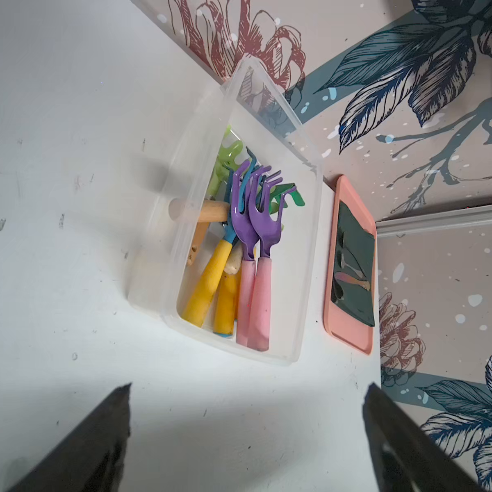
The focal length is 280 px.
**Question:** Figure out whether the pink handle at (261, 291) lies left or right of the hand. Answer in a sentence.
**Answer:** The answer is right.

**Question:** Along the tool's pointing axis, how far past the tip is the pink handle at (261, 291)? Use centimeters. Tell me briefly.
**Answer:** 20.4cm from the fingertips.

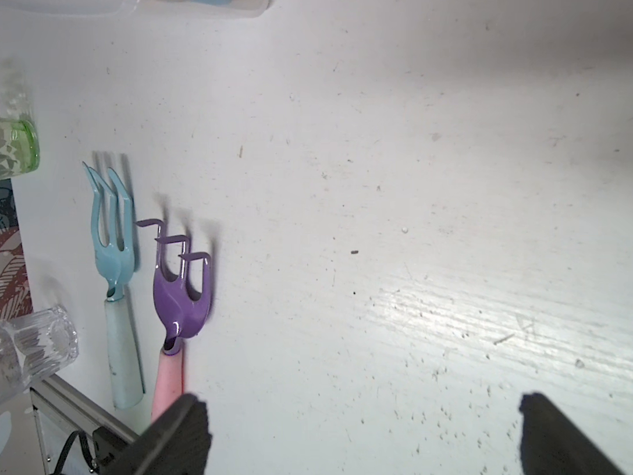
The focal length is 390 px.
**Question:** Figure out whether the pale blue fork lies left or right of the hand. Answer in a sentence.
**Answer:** The answer is left.

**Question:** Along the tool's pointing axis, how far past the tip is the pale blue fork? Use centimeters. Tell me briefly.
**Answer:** 23.3cm from the fingertips.

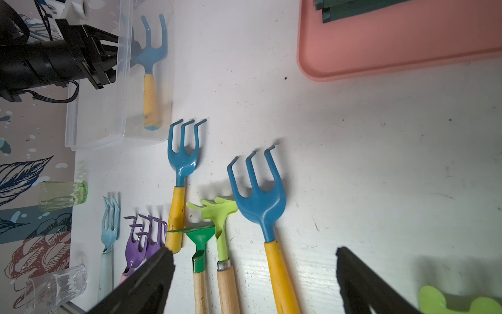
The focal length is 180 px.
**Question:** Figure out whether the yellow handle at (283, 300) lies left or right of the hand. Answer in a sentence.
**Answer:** The answer is right.

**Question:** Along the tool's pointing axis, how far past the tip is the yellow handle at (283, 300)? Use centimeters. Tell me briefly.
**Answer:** 4.4cm from the fingertips.

